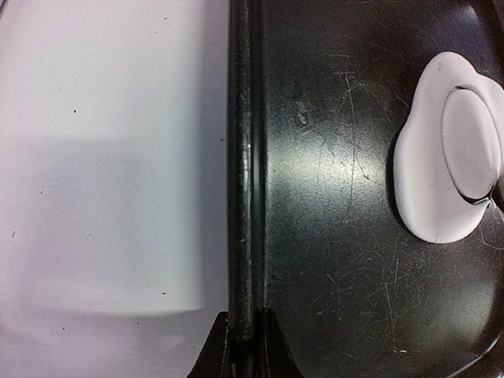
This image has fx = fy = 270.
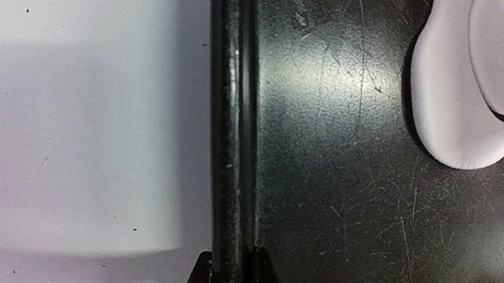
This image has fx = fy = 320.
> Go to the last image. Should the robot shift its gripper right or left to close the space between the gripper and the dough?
right
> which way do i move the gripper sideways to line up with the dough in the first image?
right
